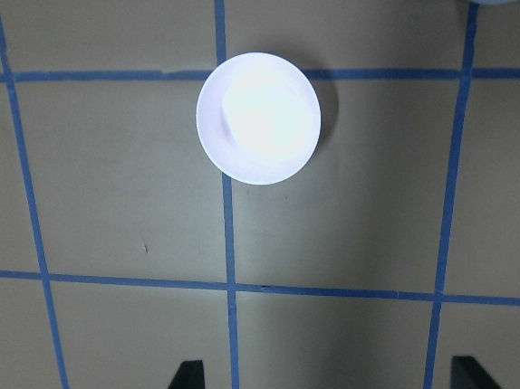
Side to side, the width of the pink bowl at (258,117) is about 12.2cm.
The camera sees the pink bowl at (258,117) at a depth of 44.4cm.
